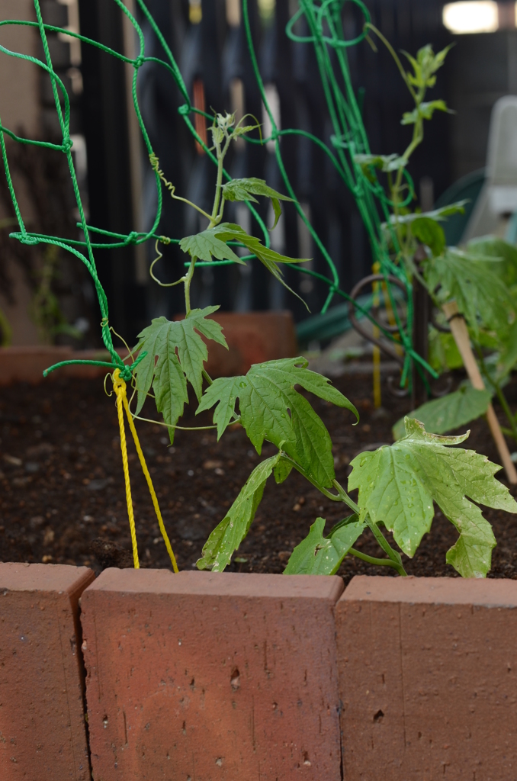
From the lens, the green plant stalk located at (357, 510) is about 52.5 centimetres away.
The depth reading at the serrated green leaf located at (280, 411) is 50.7 centimetres.
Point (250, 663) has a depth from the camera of 49.3 centimetres.
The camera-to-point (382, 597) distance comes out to 48.1 centimetres.
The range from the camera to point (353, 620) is 48.2 centimetres.
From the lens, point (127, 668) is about 50.5 centimetres away.
